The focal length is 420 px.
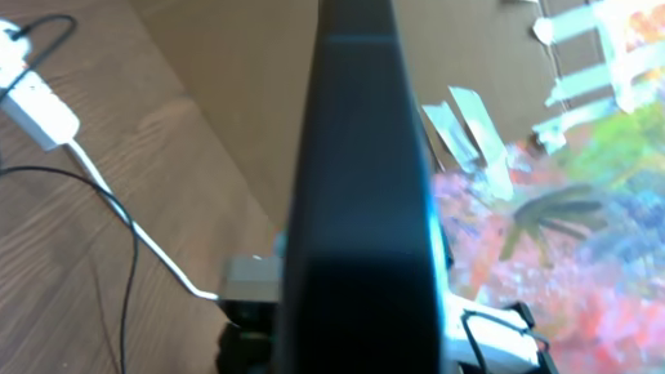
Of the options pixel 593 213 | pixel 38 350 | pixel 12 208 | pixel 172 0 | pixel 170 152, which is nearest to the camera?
pixel 38 350

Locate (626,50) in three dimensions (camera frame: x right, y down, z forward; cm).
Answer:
(62.1, -28.6, 87.1)

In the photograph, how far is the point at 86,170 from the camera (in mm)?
564

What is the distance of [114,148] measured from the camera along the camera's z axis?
63.3cm

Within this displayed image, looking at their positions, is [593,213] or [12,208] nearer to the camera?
[12,208]

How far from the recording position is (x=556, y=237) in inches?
42.95

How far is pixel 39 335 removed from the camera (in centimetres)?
42.7

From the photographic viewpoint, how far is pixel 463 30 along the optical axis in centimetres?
86.0

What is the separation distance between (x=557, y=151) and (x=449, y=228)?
313 millimetres

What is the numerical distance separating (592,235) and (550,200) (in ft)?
0.556

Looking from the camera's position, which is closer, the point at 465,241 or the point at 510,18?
the point at 510,18

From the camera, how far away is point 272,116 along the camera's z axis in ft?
3.076

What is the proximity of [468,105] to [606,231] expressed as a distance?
0.527 m

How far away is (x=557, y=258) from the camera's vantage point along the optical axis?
1.122m

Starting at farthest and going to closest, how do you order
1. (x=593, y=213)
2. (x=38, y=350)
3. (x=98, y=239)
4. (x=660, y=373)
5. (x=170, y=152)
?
(x=660, y=373)
(x=593, y=213)
(x=170, y=152)
(x=98, y=239)
(x=38, y=350)

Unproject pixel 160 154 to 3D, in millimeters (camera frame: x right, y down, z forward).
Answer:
(-304, -58, 738)

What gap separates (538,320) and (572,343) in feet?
0.492

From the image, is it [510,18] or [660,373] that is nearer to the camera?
[510,18]

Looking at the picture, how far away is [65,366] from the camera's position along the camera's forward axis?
44.0 centimetres

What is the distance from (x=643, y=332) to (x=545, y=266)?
41.4 centimetres

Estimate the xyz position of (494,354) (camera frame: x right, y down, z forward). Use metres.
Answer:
(0.173, 0.179, 0.450)

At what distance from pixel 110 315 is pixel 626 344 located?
1412 millimetres

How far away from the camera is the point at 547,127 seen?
94.8cm
